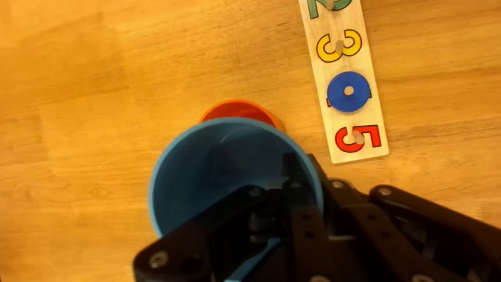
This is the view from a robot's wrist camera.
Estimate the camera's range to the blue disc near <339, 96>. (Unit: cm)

Roughly 27 centimeters

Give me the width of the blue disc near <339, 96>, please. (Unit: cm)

Roughly 4 centimeters

